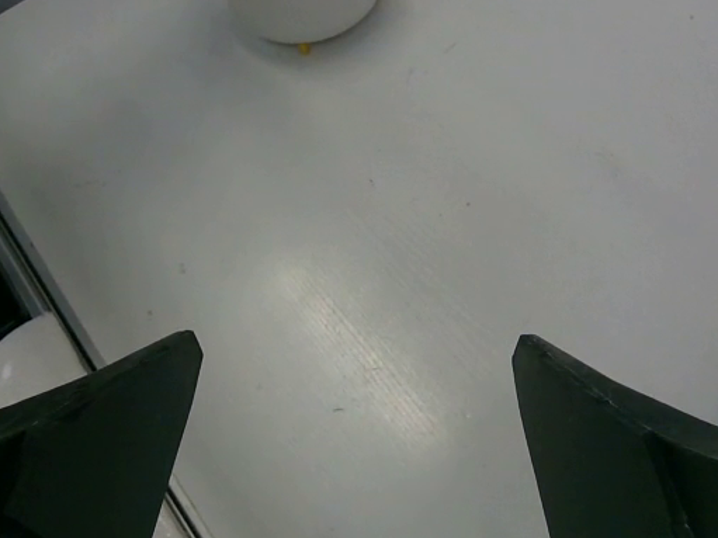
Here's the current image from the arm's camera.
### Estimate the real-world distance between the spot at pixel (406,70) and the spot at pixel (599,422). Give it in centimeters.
43.5 cm.

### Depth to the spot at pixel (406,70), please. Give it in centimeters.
47.8 cm.

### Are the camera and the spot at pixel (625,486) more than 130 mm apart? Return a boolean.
False

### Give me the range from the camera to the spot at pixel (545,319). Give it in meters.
0.370 m.

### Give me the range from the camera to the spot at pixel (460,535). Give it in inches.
12.7 in.

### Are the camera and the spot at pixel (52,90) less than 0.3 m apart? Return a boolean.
False

